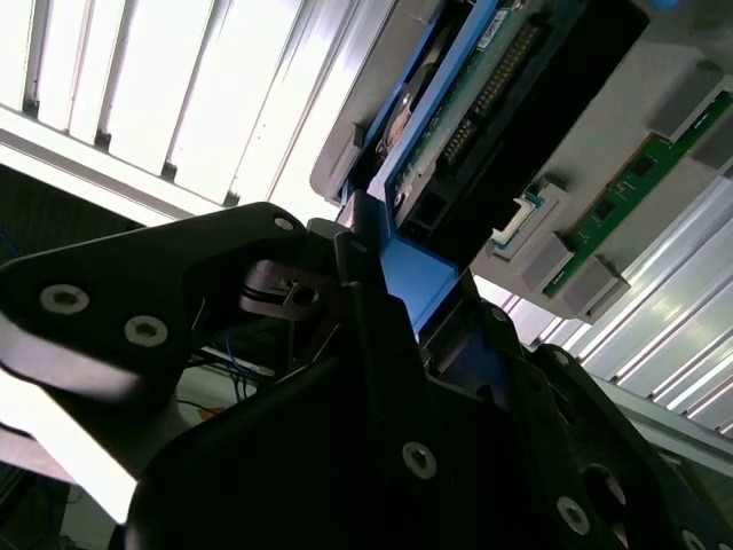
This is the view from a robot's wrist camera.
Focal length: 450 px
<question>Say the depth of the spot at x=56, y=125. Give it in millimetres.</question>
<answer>Looks like 258 millimeters.</answer>
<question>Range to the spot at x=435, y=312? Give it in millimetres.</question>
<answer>The camera is 129 millimeters from the spot at x=435, y=312.</answer>
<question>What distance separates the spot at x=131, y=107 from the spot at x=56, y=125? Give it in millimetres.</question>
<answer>Estimated: 47 millimeters.</answer>
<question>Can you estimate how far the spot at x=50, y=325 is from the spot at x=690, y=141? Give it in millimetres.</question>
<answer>~274 millimeters</answer>
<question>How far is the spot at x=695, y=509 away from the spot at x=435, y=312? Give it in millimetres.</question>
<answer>I'd say 70 millimeters.</answer>
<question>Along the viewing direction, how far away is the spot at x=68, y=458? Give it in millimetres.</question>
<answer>I'd estimate 65 millimeters.</answer>
